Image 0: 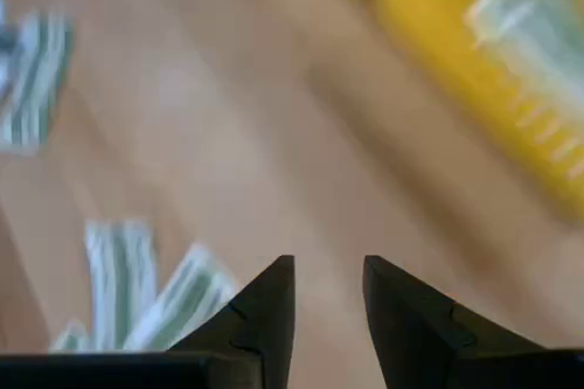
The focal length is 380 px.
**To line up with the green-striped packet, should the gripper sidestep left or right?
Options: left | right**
left

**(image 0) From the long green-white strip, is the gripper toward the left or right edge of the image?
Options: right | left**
right

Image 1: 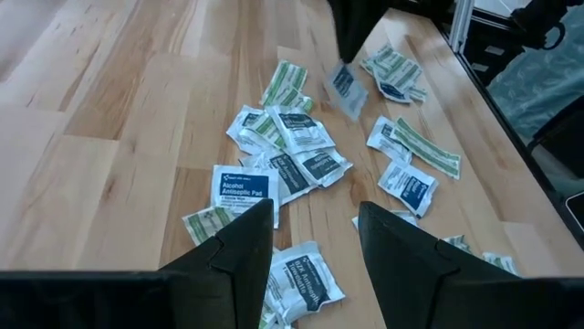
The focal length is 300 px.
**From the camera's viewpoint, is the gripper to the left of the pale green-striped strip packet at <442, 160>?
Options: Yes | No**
Yes

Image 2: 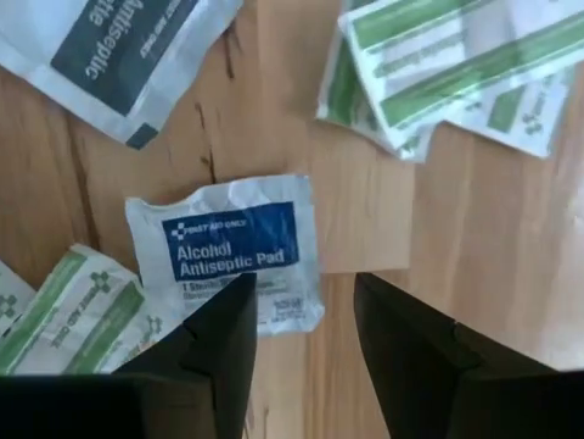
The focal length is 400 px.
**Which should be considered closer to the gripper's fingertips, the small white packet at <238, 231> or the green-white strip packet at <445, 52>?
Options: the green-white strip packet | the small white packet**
the small white packet

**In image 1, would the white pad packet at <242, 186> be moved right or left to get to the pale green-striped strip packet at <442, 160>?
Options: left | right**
right

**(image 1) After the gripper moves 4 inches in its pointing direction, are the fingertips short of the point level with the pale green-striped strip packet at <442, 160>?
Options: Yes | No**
Yes

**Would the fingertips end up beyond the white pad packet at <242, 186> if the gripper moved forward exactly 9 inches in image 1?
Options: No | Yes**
Yes

